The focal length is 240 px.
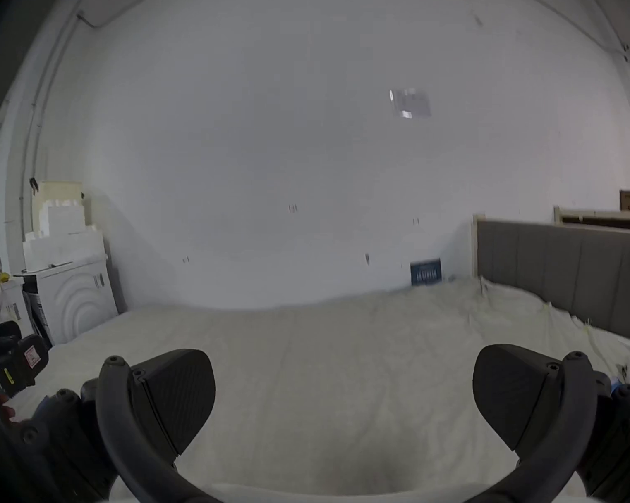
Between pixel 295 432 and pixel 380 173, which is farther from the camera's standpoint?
pixel 380 173

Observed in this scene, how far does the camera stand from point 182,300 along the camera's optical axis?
1.244m

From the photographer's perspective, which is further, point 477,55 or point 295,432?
point 477,55

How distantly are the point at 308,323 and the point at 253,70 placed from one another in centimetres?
132.3

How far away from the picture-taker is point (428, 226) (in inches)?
43.89

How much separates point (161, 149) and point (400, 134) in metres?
1.359

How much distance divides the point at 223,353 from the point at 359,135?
3.663 ft

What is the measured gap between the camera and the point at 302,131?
3.528 feet

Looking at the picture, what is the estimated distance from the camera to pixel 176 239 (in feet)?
3.920

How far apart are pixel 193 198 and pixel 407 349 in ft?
3.972

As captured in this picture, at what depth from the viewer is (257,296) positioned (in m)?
1.208

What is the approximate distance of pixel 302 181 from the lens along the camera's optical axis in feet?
3.655

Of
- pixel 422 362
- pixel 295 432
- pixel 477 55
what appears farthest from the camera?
pixel 477 55

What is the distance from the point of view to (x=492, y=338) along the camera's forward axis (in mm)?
522

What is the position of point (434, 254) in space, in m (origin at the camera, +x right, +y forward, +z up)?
(0.628, 1.134, -0.022)

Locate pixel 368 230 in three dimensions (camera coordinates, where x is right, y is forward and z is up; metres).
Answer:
(0.264, 1.135, 0.102)

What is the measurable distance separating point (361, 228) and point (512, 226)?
0.702m

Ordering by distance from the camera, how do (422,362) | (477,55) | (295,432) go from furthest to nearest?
1. (477,55)
2. (422,362)
3. (295,432)

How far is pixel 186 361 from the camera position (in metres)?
0.076

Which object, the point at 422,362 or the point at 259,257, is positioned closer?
the point at 422,362

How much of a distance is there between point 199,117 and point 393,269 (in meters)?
1.354

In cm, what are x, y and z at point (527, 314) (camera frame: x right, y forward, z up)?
(69.0, 54.4, -23.1)

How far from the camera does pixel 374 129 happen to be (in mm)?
1054
